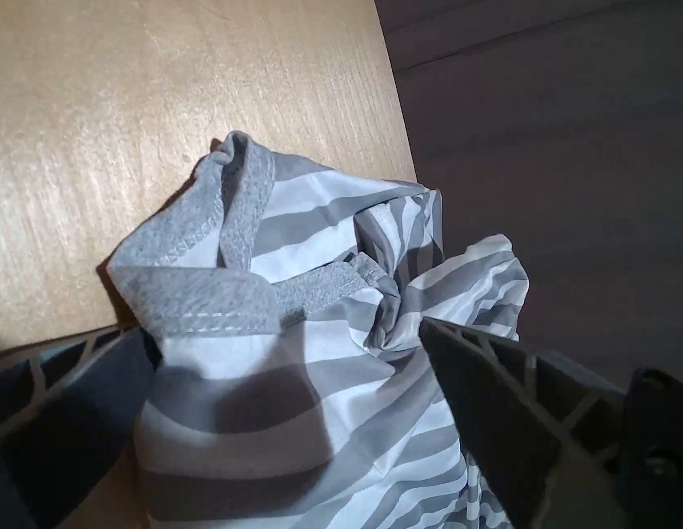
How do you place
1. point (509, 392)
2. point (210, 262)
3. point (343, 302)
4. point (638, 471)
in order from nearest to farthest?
1. point (638, 471)
2. point (509, 392)
3. point (210, 262)
4. point (343, 302)

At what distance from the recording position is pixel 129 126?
105 mm

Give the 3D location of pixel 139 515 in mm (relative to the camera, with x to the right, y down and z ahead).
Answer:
(-55, 73, 104)

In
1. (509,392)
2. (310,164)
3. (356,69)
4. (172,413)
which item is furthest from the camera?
(356,69)

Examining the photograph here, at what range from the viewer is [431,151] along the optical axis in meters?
0.820

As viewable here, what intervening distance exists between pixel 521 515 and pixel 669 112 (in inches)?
31.11

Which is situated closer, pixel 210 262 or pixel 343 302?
pixel 210 262

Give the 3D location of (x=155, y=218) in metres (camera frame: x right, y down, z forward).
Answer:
(-0.054, -0.013, 0.109)

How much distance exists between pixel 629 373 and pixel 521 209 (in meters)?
0.404

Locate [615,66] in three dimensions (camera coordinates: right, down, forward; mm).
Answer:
(468, -319, 611)

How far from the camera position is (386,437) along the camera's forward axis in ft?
0.538

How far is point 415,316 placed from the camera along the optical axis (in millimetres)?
195

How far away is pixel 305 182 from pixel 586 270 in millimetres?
779

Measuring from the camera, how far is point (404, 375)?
7.52 inches

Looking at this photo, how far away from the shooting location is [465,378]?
9.5cm

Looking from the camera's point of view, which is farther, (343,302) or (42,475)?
(343,302)

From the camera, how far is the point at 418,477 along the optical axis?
0.745ft

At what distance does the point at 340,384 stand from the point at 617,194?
2.431 feet

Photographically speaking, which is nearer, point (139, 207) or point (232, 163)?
point (139, 207)

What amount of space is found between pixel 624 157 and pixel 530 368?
2.499ft

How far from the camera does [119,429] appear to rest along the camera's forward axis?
0.087m

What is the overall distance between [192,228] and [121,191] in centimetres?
2.4

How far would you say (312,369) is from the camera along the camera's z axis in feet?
0.485
